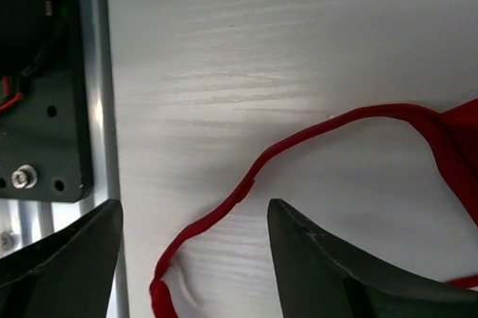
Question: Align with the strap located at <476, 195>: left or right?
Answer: Looks like right.

